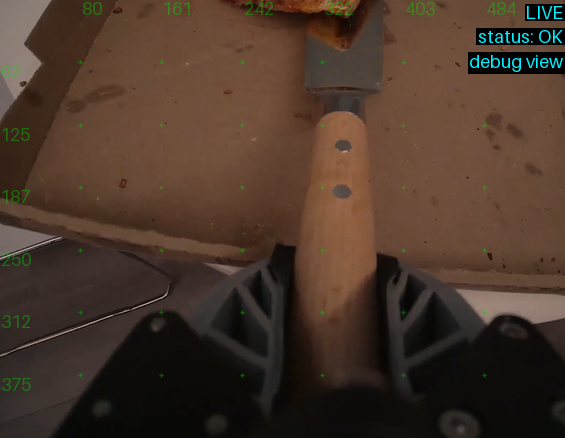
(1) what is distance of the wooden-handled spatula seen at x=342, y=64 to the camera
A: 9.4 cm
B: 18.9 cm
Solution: B: 18.9 cm
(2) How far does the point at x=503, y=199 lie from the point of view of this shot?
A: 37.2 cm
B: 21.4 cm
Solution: B: 21.4 cm
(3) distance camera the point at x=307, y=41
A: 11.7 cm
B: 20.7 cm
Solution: B: 20.7 cm
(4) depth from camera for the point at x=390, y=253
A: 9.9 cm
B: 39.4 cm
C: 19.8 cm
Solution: C: 19.8 cm
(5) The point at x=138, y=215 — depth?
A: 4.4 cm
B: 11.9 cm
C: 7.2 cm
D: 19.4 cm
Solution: D: 19.4 cm
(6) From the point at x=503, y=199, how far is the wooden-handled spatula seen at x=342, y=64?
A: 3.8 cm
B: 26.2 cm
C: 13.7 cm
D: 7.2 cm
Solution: C: 13.7 cm
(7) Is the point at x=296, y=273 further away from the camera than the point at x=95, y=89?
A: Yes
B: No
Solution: B: No
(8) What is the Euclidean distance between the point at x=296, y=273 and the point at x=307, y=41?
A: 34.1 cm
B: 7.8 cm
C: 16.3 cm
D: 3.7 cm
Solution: C: 16.3 cm
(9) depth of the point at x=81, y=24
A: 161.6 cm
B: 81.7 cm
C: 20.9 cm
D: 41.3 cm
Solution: C: 20.9 cm
